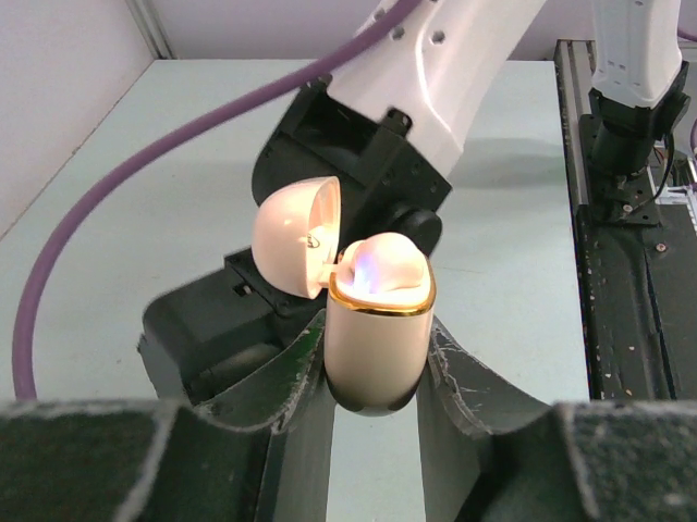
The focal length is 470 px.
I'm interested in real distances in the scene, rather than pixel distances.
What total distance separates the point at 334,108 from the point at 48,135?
2.173 ft

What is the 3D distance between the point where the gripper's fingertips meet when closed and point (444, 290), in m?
0.349

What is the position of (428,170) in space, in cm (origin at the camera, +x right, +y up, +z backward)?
(3.6, 4.1, -20.9)

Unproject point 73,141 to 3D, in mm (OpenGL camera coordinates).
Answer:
(-419, 183, -748)

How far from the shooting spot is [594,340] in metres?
0.424

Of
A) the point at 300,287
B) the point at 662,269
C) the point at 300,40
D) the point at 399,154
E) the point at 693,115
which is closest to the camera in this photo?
the point at 300,287

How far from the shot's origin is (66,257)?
0.597 meters

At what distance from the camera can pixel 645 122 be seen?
0.448 metres

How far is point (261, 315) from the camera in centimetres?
20.8

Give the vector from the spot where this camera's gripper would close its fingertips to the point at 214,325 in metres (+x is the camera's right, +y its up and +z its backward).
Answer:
(-0.066, -0.008, -0.052)

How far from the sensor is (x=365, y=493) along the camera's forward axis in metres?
0.377

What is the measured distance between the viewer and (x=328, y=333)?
10.1cm

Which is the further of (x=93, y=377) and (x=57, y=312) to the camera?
(x=57, y=312)

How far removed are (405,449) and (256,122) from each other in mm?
530

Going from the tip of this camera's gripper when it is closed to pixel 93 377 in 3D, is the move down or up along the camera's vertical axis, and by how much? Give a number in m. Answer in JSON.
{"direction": "down", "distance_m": 0.097}

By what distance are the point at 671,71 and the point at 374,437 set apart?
427 millimetres

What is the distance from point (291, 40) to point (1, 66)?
432mm

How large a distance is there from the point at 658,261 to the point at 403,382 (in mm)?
479

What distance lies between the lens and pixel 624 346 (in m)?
0.414

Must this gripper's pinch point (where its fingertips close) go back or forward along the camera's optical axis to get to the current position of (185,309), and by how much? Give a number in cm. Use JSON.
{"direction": "forward", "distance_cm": 5.7}

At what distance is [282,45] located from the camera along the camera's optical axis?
861mm

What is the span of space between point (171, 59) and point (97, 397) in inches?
25.69

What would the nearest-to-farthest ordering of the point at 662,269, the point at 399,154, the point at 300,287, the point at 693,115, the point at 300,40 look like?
the point at 300,287 → the point at 399,154 → the point at 662,269 → the point at 693,115 → the point at 300,40

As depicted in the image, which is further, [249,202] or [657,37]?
[249,202]

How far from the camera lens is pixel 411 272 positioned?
0.096 meters

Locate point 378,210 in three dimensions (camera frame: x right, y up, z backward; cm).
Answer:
(1.3, 2.2, -20.1)

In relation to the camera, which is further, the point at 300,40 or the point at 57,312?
the point at 300,40
